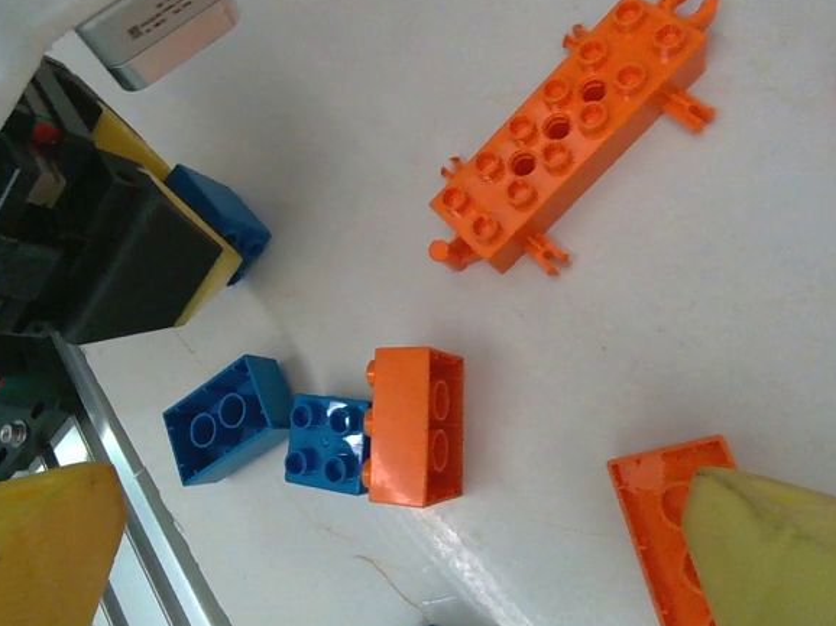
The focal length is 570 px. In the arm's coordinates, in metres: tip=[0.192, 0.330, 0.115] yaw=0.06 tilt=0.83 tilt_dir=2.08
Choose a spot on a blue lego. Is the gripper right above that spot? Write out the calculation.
Blue lego: pixel (233, 417)
Going straight down, the gripper lands at: (537, 468)
Offset right in the image ≈ -0.112 m
Offset up in the image ≈ 0.018 m
Image right, in the arm's axes = (cos(yaw), sin(yaw)) = (cos(0.06), sin(0.06)) = (0.998, 0.060)
Image up, in the arm's axes = (-sin(yaw), cos(yaw)) = (-0.060, 0.998)
Move = offset right · image right + offset up · image up = -0.112 · (0.998, 0.060) + 0.018 · (-0.060, 0.998) = (-0.113, 0.011) m
New position = tip + move = (0.192, 0.330) + (-0.113, 0.011) = (0.079, 0.341) m
Distance to move = √((-0.113)² + 0.011²) = 0.114 m
Lined up (within 0.02 m)? 0.114 ≥ 0.02, so no
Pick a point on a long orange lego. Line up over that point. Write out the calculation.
Long orange lego: pixel (628, 70)
Going straight down, the gripper lands at: (537, 468)
Offset right in the image ≈ 0.041 m
Offset up in the image ≈ 0.121 m
Image right, in the arm's axes = (cos(yaw), sin(yaw)) = (cos(0.06), sin(0.06)) = (0.998, 0.060)
Image up, in the arm's axes = (-sin(yaw), cos(yaw)) = (-0.060, 0.998)
Move = offset right · image right + offset up · image up = 0.041 · (0.998, 0.060) + 0.121 · (-0.060, 0.998) = (0.034, 0.123) m
New position = tip + move = (0.192, 0.330) + (0.034, 0.123) = (0.226, 0.453) m
Distance to move = √(0.034² + 0.123²) = 0.128 m
Lined up before the move (within 0.02 m)? 0.128 ≥ 0.02, so no
